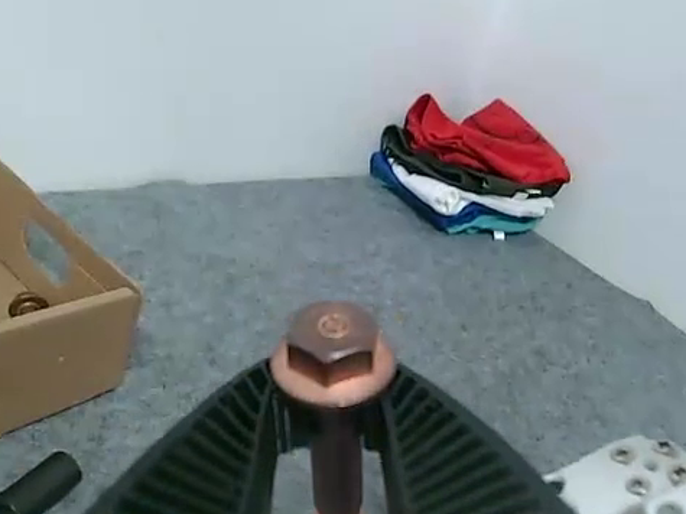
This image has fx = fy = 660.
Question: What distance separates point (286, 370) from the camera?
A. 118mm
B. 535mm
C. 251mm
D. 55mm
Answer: A

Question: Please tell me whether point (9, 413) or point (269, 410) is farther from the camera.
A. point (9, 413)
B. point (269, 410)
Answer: A

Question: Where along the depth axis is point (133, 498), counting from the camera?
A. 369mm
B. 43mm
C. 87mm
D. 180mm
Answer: C

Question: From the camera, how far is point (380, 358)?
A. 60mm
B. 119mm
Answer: B

